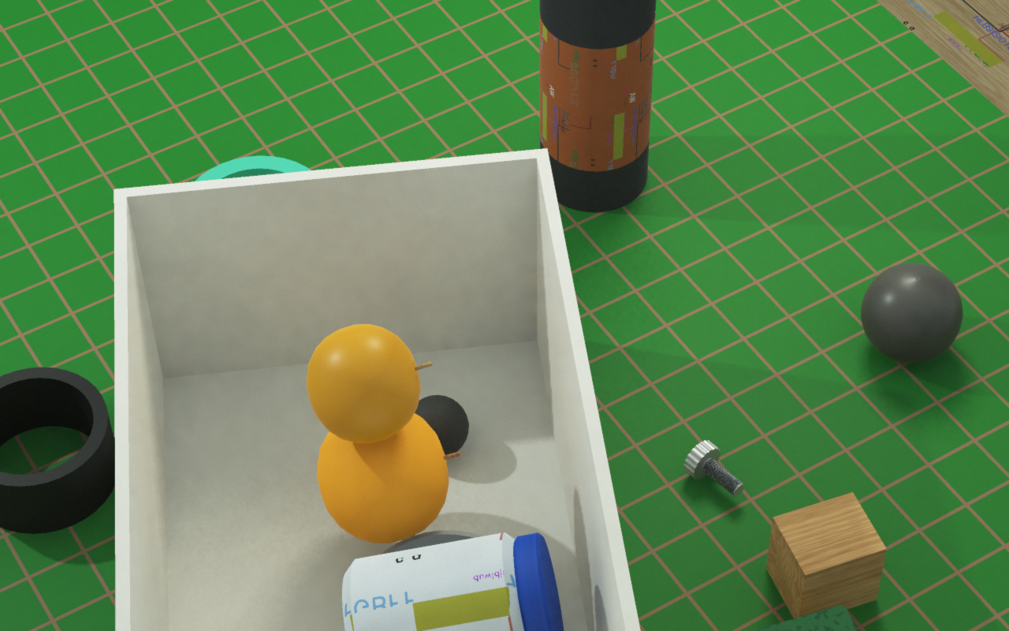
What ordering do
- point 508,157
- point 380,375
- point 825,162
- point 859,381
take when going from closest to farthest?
point 380,375, point 508,157, point 859,381, point 825,162

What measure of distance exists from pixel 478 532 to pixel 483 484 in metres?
0.037

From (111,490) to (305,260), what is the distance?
0.617 ft

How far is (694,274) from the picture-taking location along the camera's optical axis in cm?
148.1

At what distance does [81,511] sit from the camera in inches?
52.92

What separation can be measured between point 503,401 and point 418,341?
0.071 m

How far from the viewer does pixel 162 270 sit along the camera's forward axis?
4.420ft

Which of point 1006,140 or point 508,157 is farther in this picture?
point 1006,140

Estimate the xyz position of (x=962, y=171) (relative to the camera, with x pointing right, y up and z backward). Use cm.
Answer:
(32.3, 10.1, -154.3)

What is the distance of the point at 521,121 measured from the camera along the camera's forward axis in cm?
158.4

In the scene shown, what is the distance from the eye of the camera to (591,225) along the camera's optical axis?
1.512 metres

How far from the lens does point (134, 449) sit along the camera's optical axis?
1199mm

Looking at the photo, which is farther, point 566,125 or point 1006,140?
point 1006,140

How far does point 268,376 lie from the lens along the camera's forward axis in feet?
4.665

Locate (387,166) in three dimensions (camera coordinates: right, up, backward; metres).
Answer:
(-0.070, 0.090, -1.312)

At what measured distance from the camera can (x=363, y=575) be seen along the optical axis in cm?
117.9

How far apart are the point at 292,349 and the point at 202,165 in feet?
0.677
